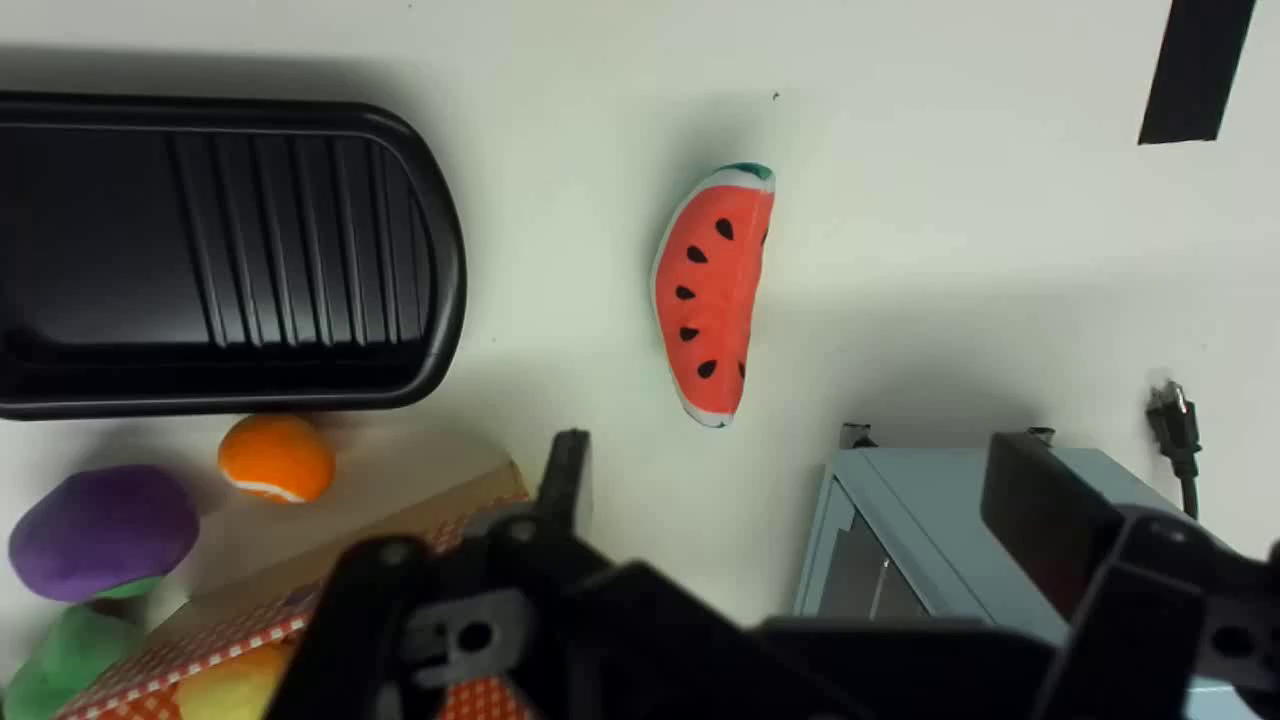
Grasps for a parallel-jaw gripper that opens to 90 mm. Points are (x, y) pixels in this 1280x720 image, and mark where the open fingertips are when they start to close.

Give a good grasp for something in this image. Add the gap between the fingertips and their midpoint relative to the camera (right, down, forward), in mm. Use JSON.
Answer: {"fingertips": [[1132, 460], [1207, 443]], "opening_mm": 58, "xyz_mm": [374, 64, 521]}

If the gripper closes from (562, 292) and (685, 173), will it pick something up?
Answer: No

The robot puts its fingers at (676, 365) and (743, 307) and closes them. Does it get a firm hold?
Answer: No

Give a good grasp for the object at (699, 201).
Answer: [[631, 285], [764, 286]]

